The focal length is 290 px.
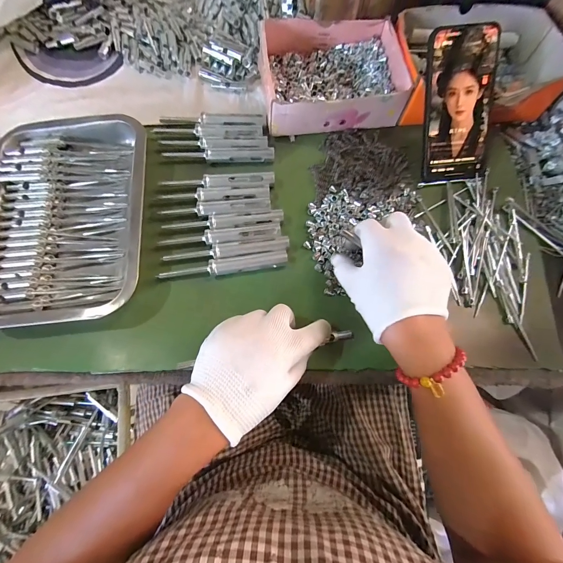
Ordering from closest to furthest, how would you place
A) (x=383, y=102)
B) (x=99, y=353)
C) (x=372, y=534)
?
(x=372, y=534), (x=99, y=353), (x=383, y=102)

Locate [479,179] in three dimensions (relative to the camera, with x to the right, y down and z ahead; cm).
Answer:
(24.7, -12.7, 35.7)

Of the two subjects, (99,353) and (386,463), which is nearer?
(99,353)

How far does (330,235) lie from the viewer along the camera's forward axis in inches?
13.45

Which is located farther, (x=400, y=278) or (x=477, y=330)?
(x=477, y=330)

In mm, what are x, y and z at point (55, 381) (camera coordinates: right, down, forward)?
(-241, 107, 306)

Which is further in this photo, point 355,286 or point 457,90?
point 457,90

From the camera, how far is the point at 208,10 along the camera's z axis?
1.489 ft

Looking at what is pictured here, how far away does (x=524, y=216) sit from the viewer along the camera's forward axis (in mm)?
341

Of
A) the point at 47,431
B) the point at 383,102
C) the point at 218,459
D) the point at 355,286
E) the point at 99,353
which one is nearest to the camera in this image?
the point at 355,286

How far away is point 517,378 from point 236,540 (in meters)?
0.313

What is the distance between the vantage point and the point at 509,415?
550 mm

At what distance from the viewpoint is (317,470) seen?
34.9 cm

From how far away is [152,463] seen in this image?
9.20 inches

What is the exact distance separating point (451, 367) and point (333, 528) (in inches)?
5.83

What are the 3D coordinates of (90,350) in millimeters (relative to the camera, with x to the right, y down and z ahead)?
(-202, 73, 303)

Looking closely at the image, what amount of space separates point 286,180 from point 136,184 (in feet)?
0.585

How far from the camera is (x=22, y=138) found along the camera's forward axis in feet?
1.165

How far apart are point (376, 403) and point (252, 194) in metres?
0.327

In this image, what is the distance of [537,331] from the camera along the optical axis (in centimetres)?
30.9

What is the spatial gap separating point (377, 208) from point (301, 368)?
21.0 cm

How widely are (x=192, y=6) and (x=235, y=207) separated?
372mm

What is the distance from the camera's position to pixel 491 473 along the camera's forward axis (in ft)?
0.786
